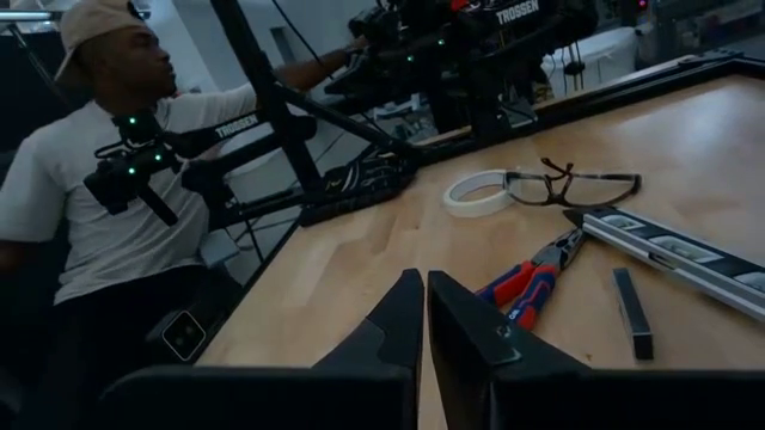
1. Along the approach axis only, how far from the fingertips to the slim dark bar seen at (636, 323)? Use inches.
approximately 4.3 in
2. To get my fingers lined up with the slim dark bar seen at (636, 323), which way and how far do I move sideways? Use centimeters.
right 14.7 cm
